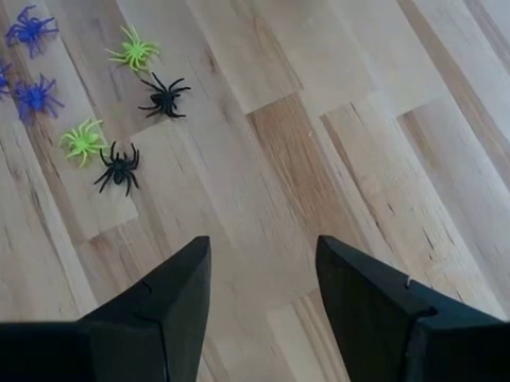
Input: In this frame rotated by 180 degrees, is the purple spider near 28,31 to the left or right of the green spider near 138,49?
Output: Right
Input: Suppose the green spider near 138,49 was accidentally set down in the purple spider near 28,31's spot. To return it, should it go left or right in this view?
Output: Right
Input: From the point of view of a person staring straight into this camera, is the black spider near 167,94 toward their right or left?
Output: Right
